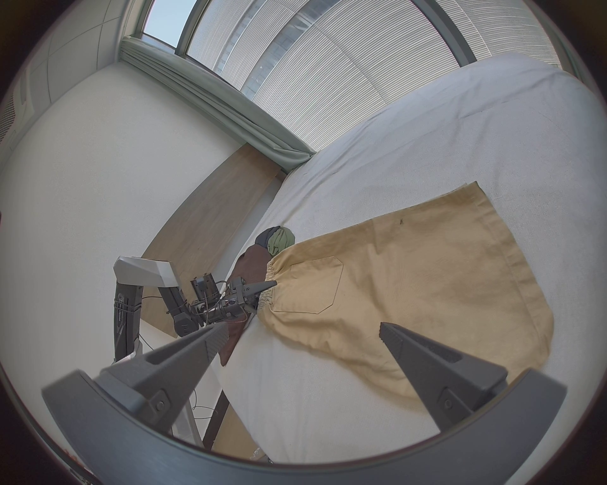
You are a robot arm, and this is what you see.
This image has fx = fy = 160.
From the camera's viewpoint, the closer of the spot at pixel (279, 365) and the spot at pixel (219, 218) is the spot at pixel (279, 365).
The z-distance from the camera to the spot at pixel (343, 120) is 99 centimetres.
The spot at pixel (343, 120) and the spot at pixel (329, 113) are 11 centimetres apart.
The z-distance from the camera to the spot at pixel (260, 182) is 126 centimetres.
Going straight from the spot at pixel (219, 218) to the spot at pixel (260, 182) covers 47 centimetres.
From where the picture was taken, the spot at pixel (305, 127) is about 111 centimetres away.
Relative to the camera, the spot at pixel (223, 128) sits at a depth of 114 centimetres.
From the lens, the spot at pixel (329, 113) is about 98 centimetres away.
